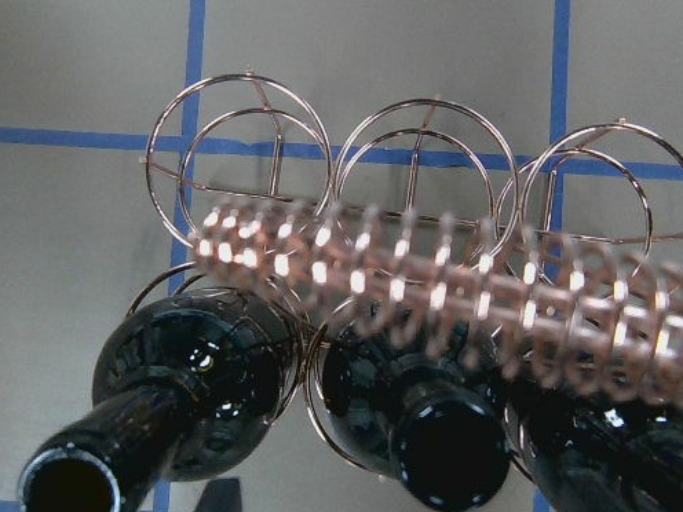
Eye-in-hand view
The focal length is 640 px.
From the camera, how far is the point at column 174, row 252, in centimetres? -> 40.9
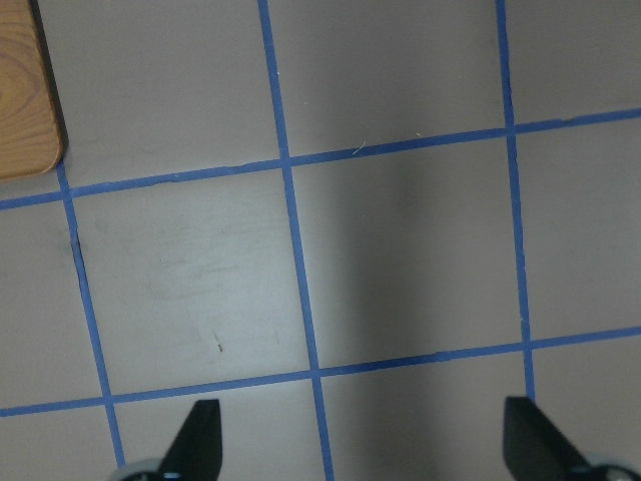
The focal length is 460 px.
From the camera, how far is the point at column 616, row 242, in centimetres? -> 50.6
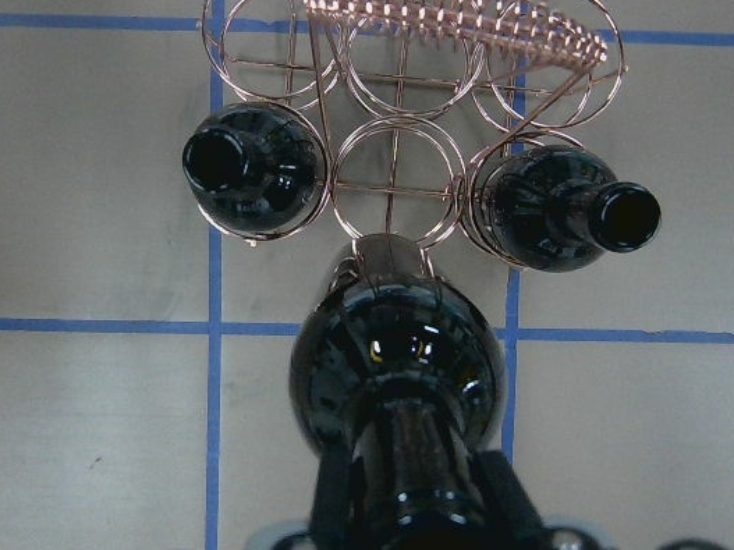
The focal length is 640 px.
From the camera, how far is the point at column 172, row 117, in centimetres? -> 49.7
